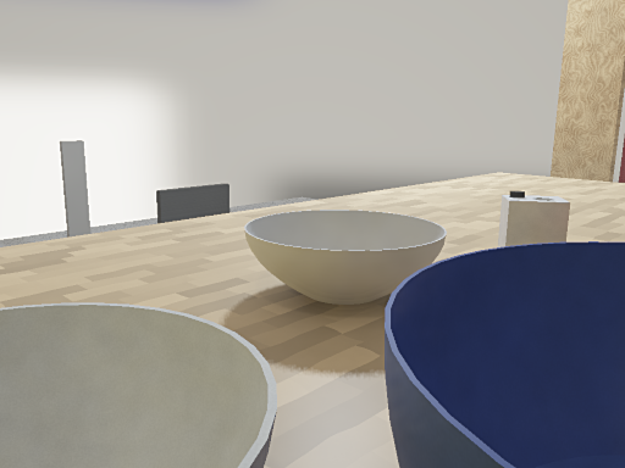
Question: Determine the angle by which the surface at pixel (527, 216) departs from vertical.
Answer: 0°

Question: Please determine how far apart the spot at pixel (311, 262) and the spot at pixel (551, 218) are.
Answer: 12.5in

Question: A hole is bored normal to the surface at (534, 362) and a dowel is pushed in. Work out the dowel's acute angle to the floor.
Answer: 20°

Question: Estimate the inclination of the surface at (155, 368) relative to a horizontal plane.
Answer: 68°

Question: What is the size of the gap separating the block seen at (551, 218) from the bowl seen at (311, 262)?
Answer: 4.9in

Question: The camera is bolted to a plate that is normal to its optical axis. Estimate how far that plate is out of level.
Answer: 78°

